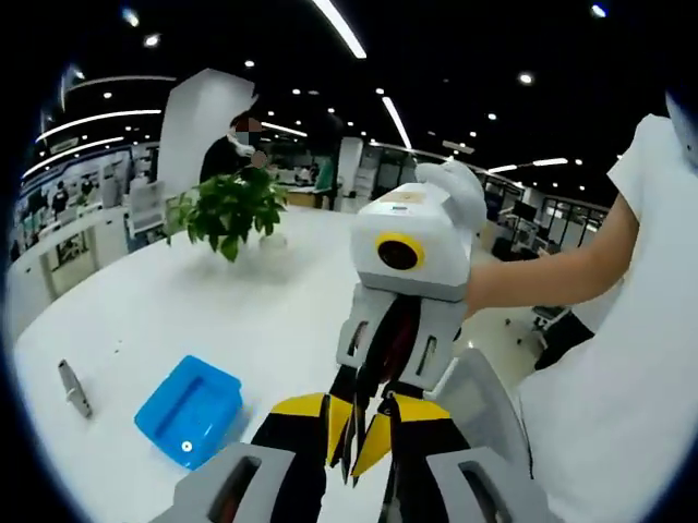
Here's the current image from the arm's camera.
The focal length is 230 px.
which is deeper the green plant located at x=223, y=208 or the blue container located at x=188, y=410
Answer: green plant
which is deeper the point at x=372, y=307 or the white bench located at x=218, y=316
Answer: white bench located at x=218, y=316
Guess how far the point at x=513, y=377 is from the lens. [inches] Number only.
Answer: 53.2
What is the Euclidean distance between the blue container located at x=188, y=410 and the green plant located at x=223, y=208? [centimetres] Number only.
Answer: 47.5
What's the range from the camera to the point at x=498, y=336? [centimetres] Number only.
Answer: 182.3
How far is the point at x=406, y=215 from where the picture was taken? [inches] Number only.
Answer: 4.2
